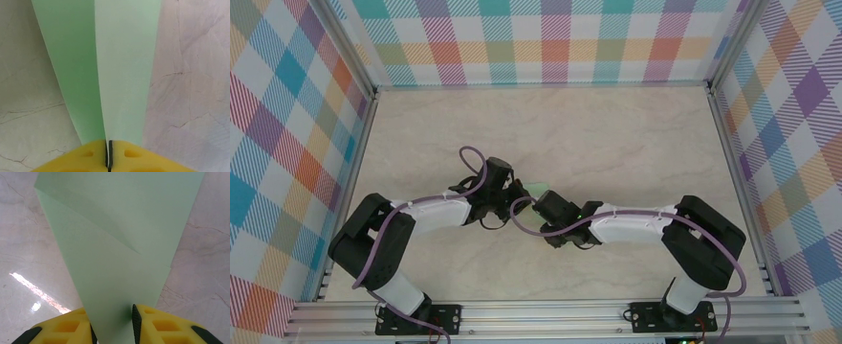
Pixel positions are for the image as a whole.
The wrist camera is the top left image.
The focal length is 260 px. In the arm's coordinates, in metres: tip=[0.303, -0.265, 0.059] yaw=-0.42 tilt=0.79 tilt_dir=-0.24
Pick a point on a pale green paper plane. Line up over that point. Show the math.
Pale green paper plane: at (98, 52)
Going straight down, the gripper lands at: (48, 113)
Gap right in the picture: about 0.027 m
Gap up in the picture: about 0.026 m
Picture right, in the arm's axes = (cos(yaw), sin(yaw)) = (cos(-0.42), sin(-0.42)) = (0.913, -0.408)
Picture up, in the arm's axes = (-sin(yaw), cos(yaw)) = (0.408, 0.913)
Move = gap right * picture right + gap up * picture up = 0.027 * (0.913, -0.408) + 0.026 * (0.408, 0.913) = (0.035, 0.013) m
New position = tip + move = (0.303, -0.265) + (0.035, 0.013) = (0.338, -0.252) m
Distance to move = sqrt(0.035^2 + 0.013^2) = 0.037 m
Lined up already (within 0.02 m)? 0.037 >= 0.02, so no
